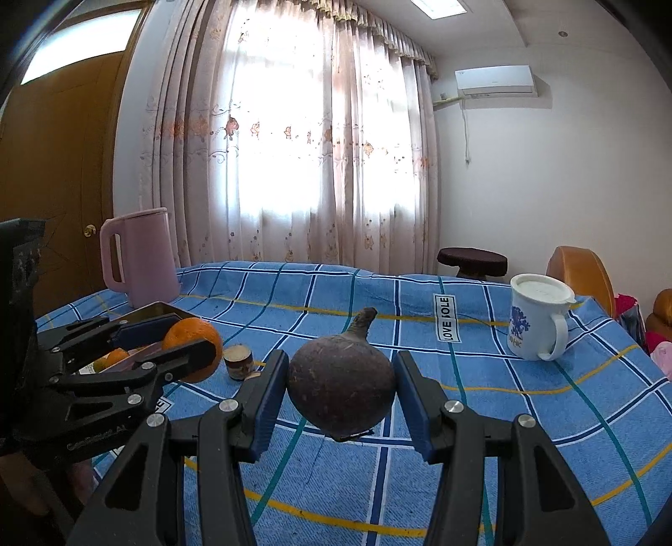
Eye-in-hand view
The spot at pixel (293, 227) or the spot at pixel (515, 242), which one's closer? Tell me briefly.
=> That's the spot at pixel (293, 227).
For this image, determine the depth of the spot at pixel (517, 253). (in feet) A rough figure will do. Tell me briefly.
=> 6 feet or so.
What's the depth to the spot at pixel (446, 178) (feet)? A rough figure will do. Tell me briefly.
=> The spot at pixel (446, 178) sits about 8 feet away.
